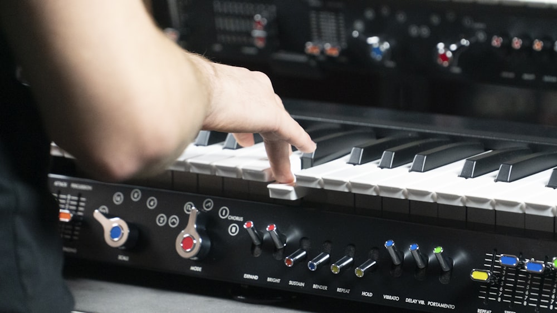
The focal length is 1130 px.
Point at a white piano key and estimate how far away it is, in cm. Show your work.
Pixel: (415, 179)
Endpoints: (379, 193), (463, 164)
Apparent span = √((463 - 379)² + (193 - 164)²) = 89 px
True span ≈ 6.3 cm
Depth = focal length × true span / apparent span = 1130 × 6.3 / 89 = 80.0 cm
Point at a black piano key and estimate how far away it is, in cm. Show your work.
Pixel: (444, 155)
Endpoints: (410, 168), (482, 144)
Apparent span = √((482 - 410)² + (168 - 144)²) = 76 px
True span ≈ 5.7 cm
Depth = focal length × true span / apparent span = 1130 × 5.7 / 76 = 84.8 cm
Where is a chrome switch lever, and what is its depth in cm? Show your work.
Pixel: (193, 238)
Endpoints: (191, 259), (196, 208)
Apparent span = √((196 - 191)² + (259 - 208)²) = 51 px
True span ≈ 3.9 cm
Depth = focal length × true span / apparent span = 1130 × 3.9 / 51 = 86.4 cm
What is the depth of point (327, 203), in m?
0.852
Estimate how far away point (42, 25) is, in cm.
58.4
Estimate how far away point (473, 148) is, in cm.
87.5
